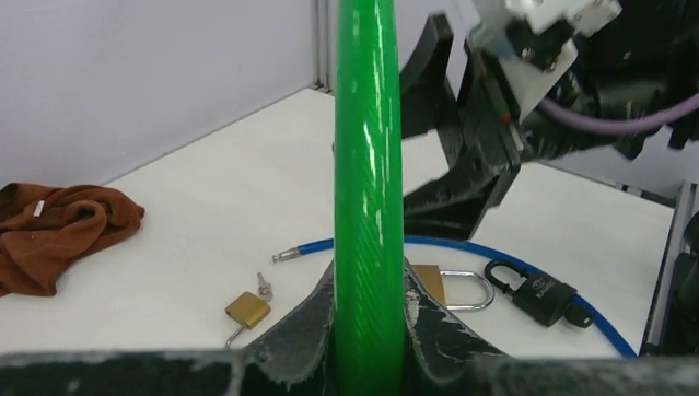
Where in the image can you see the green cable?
(367, 160)

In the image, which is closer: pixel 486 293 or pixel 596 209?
pixel 486 293

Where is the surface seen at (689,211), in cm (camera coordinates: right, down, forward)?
(49.9, 2.0, 65.8)

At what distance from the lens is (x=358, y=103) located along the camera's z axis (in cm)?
8.2

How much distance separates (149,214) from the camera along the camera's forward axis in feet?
2.120

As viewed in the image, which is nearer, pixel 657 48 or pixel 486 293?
pixel 657 48

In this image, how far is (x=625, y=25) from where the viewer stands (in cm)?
24.5

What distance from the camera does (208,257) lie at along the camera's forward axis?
58.0cm

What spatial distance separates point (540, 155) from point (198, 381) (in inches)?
11.21

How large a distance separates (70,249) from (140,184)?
0.173 m

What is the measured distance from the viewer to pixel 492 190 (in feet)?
0.841

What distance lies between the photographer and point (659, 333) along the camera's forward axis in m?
0.480

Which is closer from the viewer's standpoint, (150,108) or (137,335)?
(137,335)

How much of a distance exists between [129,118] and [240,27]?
252 mm

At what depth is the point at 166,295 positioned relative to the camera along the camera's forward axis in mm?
529

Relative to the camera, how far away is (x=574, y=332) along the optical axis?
484 mm

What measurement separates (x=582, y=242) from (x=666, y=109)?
371 millimetres

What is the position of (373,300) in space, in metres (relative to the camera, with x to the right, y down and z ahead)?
(0.004, 0.017, 0.080)
